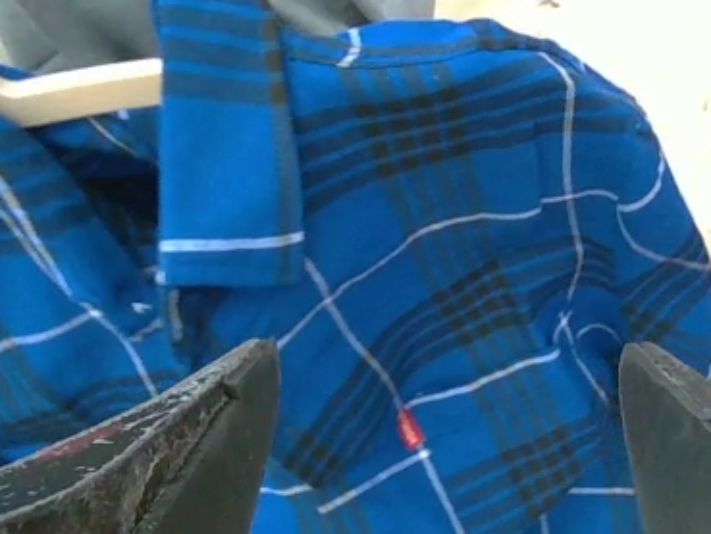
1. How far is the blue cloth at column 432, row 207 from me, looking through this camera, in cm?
about 27.8 centimetres
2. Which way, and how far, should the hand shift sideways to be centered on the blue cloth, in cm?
0.9 centimetres left
